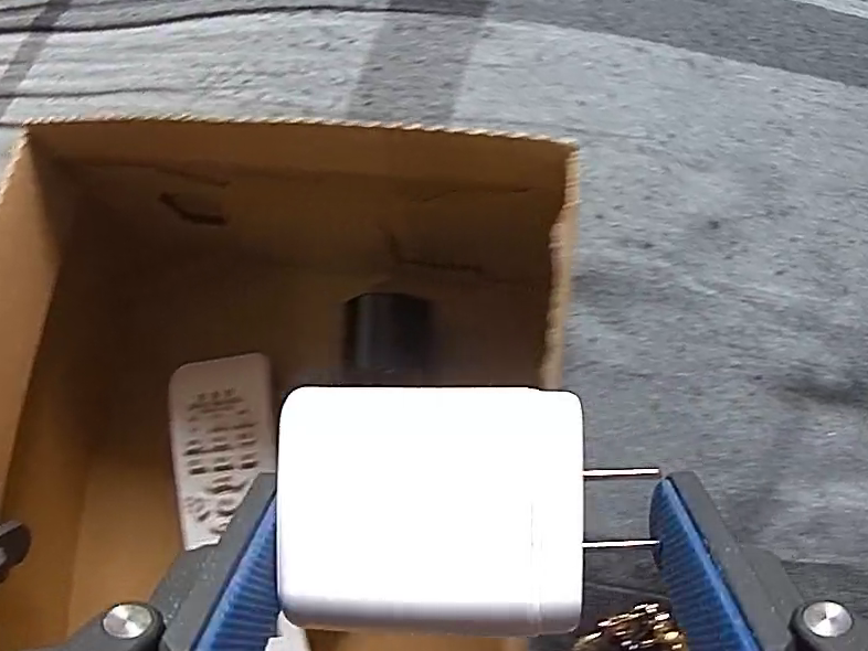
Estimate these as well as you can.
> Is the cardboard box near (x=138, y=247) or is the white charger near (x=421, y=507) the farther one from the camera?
cardboard box
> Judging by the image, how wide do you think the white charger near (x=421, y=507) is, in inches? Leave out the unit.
1.9
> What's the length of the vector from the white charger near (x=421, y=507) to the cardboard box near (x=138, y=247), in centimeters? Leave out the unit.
26.4
